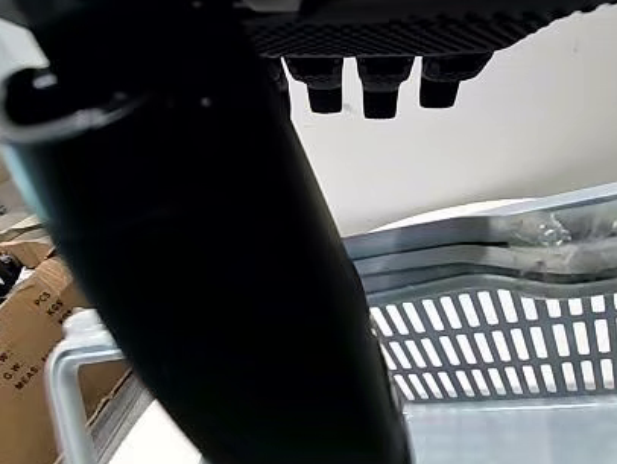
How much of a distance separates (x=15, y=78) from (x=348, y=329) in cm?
5.4

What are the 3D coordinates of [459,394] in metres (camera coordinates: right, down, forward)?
(0.133, 0.141, 0.400)

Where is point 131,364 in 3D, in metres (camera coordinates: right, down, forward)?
(-0.024, 0.018, 0.066)

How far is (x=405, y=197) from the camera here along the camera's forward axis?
655 mm

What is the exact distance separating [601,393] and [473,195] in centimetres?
32.2

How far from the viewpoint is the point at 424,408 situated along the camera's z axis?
1.398 ft

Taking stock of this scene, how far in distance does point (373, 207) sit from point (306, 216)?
0.624 metres

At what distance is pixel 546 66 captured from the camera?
50.0 cm

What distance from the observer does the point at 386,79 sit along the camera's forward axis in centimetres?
11.5

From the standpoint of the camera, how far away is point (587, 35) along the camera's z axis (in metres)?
0.470

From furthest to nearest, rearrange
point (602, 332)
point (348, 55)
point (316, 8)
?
point (602, 332) → point (348, 55) → point (316, 8)

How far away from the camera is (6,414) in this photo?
1.162 m

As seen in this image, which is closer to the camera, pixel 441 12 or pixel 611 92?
pixel 441 12

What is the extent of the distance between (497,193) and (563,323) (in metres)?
0.323

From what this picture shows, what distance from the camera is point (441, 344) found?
36.2cm

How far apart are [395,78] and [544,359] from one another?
0.313m

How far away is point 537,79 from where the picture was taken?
1.676 ft

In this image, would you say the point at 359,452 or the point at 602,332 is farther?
the point at 602,332

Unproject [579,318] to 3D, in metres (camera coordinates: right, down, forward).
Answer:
(0.192, 0.061, 0.312)

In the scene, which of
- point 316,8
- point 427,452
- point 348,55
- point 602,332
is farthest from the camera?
point 427,452

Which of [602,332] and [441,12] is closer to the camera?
[441,12]

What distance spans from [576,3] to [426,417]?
1.397 ft

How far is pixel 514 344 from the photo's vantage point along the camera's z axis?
0.343m
